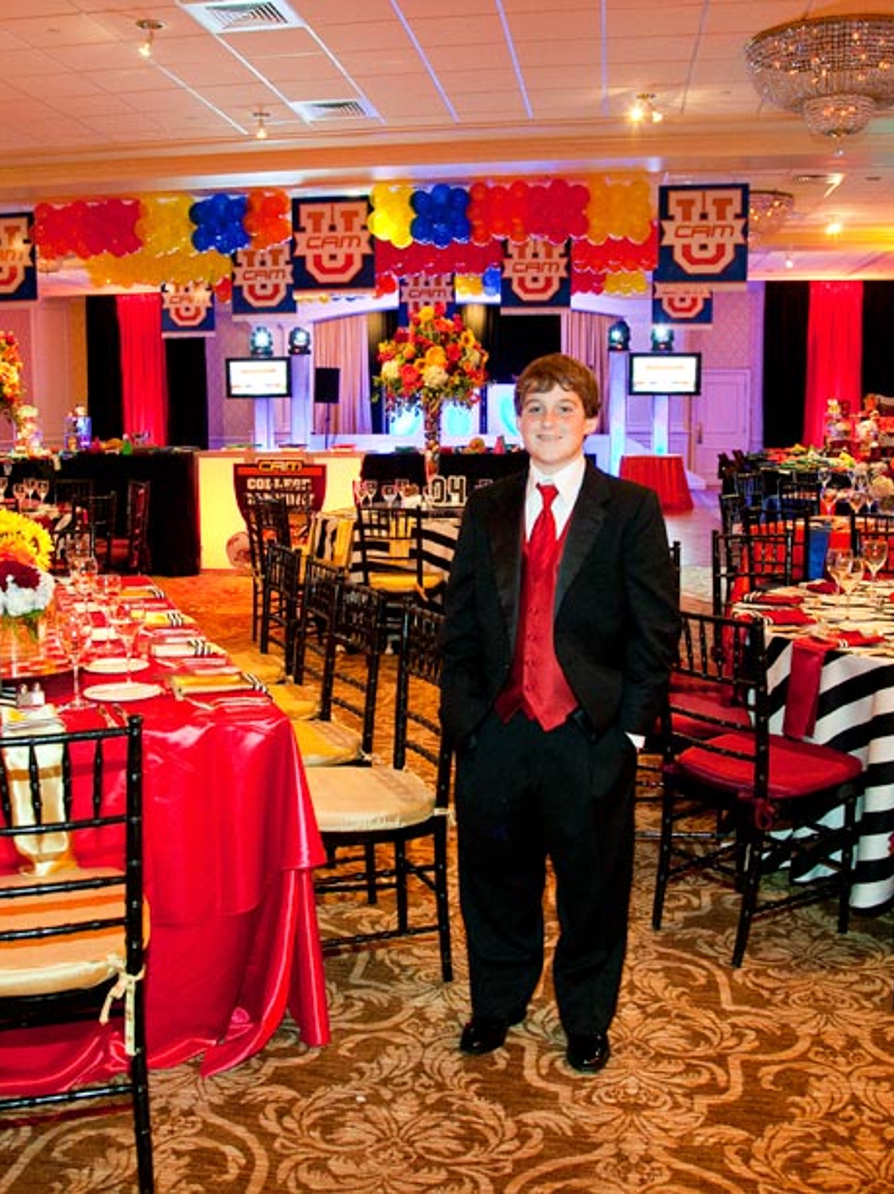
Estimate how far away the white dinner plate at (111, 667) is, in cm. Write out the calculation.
Opposite edges: (81, 665), (148, 665)
Actual span ~ 19.5 cm
Span in the image = 148 - 81 = 67 px
Focal length ~ 1240 px
Depth = focal length * actual span / span in the image = 1240 * 19.5 / 67 = 360.9 cm
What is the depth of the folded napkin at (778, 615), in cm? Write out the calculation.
Opposite edges: (754, 613), (811, 617)
Actual span ~ 20.2 cm
Span in the image = sqrt((811 - 754)**2 + (617 - 613)**2) = 57 px
Depth = focal length * actual span / span in the image = 1240 * 20.2 / 57 = 439.4 cm
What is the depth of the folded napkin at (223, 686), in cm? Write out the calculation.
Opposite edges: (171, 687), (262, 683)
Actual span ~ 25.0 cm
Span in the image = sqrt((262 - 171)**2 + (687 - 683)**2) = 91 px
Depth = focal length * actual span / span in the image = 1240 * 25.0 / 91 = 340.7 cm
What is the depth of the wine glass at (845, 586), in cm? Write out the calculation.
Opposite edges: (850, 552), (845, 616)
Actual span ~ 24.0 cm
Span in the image = sqrt((850 - 845)**2 + (616 - 552)**2) = 64 px
Depth = focal length * actual span / span in the image = 1240 * 24.0 / 64 = 465.0 cm
